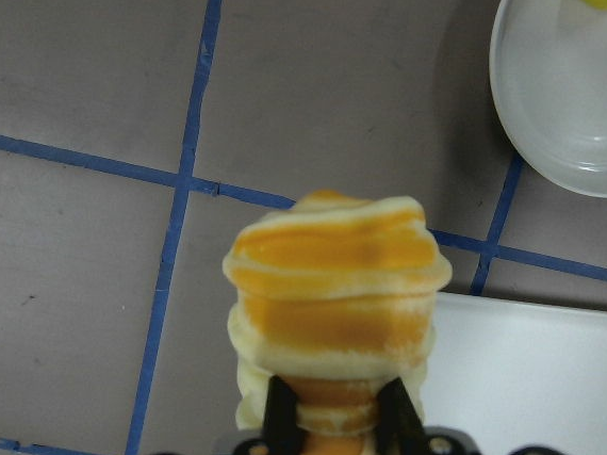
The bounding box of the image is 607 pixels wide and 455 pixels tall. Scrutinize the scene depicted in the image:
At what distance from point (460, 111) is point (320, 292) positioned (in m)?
0.270

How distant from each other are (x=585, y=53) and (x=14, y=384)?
0.493 metres

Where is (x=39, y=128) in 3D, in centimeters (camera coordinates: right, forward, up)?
(-18.3, 34.1, 6.9)

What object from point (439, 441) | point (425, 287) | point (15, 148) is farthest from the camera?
point (15, 148)

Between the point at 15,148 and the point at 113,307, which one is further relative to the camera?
the point at 113,307

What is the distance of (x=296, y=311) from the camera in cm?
13.8

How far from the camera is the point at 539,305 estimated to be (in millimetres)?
396

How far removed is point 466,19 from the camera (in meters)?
0.347

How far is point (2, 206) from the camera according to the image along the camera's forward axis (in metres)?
0.351

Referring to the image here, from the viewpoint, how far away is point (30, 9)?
1.062 ft

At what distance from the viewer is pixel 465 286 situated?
0.392 m

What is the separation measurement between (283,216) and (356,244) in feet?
0.077

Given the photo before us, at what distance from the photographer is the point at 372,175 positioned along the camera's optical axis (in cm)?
36.7

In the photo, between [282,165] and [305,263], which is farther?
[282,165]

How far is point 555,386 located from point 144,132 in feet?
1.266

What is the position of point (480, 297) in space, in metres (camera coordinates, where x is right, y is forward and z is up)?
(0.139, 0.391, -0.055)

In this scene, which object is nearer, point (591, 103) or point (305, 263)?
point (305, 263)

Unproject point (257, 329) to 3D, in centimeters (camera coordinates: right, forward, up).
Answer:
(-1.3, 14.2, -2.9)

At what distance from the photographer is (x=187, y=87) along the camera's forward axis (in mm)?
343

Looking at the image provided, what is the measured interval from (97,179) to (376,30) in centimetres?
22.3

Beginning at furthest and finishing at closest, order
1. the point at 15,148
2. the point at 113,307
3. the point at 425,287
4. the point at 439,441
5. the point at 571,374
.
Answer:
1. the point at 571,374
2. the point at 113,307
3. the point at 15,148
4. the point at 425,287
5. the point at 439,441

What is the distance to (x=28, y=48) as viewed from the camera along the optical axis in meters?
0.329
